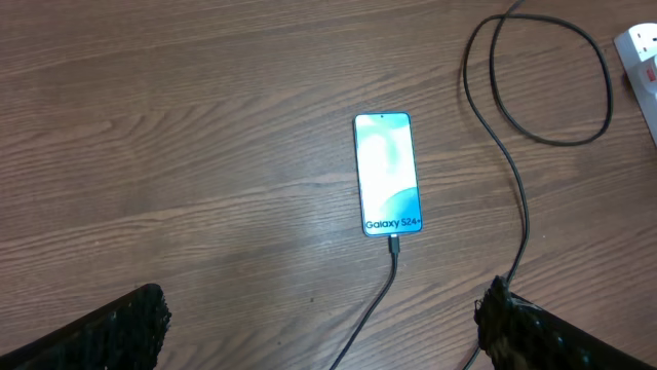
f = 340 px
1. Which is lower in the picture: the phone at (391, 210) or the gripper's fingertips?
the gripper's fingertips
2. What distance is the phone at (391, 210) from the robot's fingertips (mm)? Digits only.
334
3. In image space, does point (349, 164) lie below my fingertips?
no
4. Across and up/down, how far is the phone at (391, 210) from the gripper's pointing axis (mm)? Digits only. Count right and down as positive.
(78, 140)
